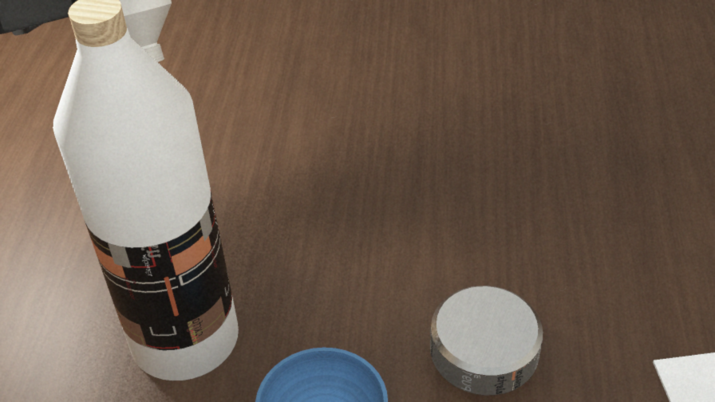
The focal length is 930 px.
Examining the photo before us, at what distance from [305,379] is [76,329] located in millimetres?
202

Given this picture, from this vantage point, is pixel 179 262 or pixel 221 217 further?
pixel 221 217

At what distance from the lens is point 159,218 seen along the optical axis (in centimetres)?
59.8

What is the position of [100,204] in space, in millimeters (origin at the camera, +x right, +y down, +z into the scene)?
(-163, 2, 588)

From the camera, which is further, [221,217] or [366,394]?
[221,217]

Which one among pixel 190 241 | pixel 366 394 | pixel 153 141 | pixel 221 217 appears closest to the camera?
pixel 153 141

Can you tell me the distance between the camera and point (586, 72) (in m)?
0.979

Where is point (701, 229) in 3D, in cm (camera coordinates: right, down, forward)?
(30.3, 2.5, 81.6)

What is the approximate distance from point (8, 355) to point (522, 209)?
456mm

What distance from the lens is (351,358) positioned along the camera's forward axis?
692 mm

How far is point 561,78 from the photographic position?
3.192 ft

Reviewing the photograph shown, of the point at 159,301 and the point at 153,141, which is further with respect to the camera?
the point at 159,301

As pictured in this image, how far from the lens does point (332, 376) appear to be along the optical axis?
70.4 centimetres

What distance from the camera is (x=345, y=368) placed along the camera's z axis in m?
0.699

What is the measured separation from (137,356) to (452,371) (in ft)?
0.795

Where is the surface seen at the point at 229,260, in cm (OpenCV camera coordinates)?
(-11.2, 5.2, 80.8)

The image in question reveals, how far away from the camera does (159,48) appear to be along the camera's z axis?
2.540 ft

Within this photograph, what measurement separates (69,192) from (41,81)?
0.186 metres

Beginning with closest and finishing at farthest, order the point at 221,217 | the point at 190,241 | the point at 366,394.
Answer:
1. the point at 190,241
2. the point at 366,394
3. the point at 221,217

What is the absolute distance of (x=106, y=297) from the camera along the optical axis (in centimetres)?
78.4

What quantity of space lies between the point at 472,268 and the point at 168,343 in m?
0.265

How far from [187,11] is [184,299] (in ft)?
1.713

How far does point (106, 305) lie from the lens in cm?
77.7
